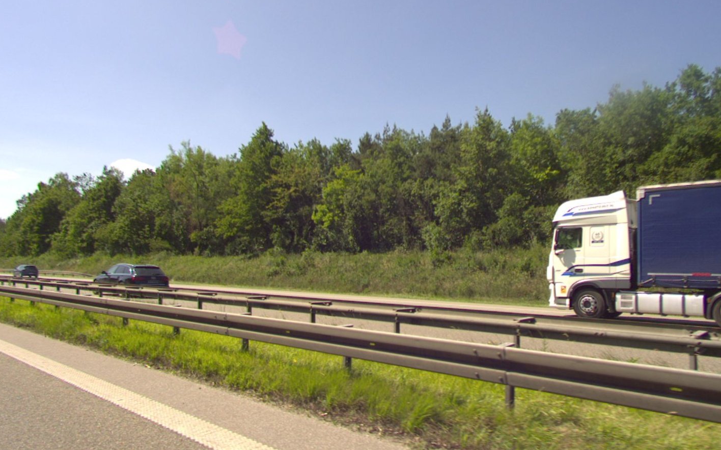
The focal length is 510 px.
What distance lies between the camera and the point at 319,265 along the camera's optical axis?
40848mm

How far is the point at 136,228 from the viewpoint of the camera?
69104 mm

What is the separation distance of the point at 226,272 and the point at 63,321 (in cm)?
3821

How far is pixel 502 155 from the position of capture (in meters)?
36.7

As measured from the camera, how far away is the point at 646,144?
35227mm

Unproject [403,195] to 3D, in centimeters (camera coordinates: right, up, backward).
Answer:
(374, 250, -4462)

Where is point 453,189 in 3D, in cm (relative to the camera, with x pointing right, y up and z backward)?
(674, 247, -3653)

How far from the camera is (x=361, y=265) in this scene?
37.5 m

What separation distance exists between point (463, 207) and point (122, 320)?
2868cm

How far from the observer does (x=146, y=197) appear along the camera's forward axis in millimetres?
71734

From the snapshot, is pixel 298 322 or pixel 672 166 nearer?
pixel 298 322

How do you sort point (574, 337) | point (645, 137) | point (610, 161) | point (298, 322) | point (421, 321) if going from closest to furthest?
point (574, 337) < point (421, 321) < point (298, 322) < point (645, 137) < point (610, 161)

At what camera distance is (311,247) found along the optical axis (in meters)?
46.9

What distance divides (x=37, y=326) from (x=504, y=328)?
9298 mm

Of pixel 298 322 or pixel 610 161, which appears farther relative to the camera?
pixel 610 161

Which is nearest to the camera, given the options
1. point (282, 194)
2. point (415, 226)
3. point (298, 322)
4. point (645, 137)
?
point (298, 322)

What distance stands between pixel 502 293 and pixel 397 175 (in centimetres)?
2103

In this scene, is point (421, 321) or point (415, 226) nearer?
point (421, 321)

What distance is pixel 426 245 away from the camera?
37000 millimetres

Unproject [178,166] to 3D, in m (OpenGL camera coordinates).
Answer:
(-21.34, 6.70, -60.56)

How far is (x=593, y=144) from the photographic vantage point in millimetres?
34818

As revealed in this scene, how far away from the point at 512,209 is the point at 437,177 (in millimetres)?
11980

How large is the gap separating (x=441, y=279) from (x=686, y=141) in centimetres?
1679
